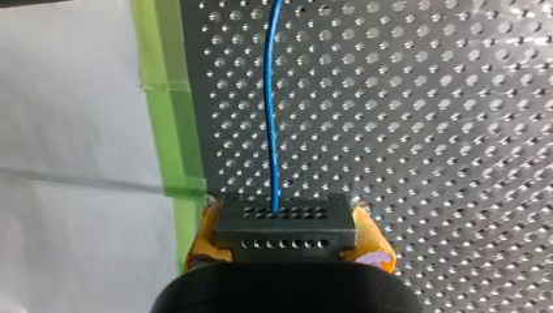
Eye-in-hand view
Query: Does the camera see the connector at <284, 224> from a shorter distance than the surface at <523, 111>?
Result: Yes.
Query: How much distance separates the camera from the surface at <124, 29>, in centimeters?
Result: 38.4 cm.
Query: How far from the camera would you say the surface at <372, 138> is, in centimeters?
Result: 35.9 cm.
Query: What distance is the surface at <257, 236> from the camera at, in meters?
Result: 0.118 m.
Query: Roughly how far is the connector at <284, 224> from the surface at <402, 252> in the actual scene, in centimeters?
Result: 30.5 cm.
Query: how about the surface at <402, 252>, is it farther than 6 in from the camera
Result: Yes.
